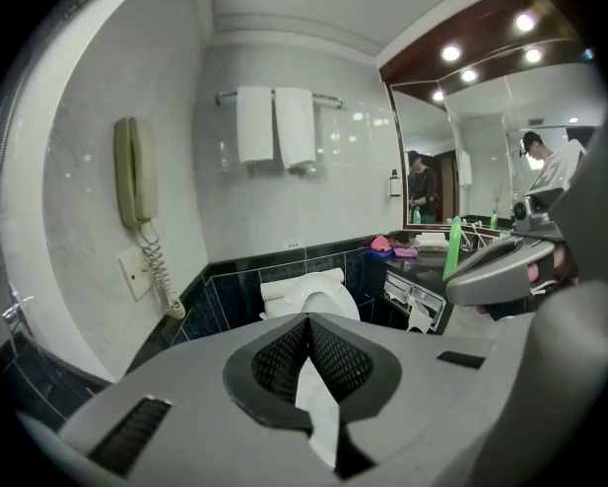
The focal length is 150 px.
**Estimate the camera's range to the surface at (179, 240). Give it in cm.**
Approx. 39.4 cm

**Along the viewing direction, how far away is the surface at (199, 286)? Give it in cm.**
Approx. 46.9 cm

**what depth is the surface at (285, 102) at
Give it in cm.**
Approx. 47.4 cm

